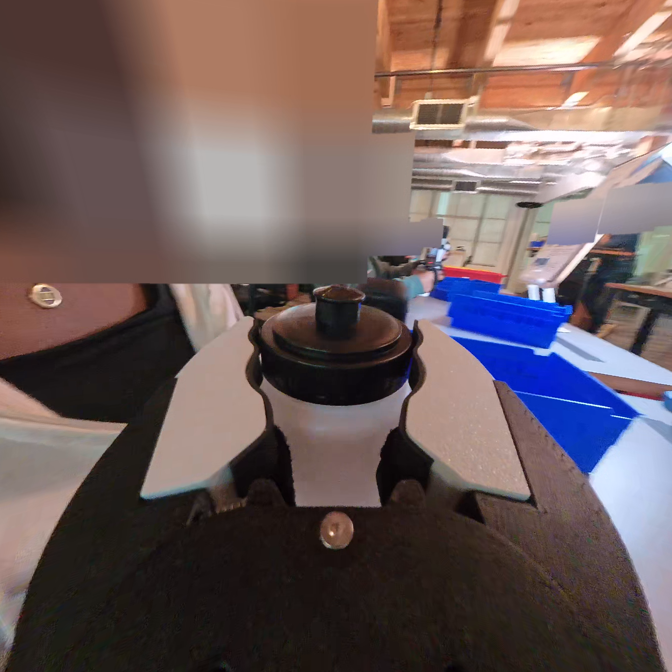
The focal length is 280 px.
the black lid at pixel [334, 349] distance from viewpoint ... 10.6 cm
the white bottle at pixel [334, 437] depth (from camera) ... 35.2 cm
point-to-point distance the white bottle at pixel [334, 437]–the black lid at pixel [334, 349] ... 27.4 cm
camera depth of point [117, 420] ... 21.6 cm
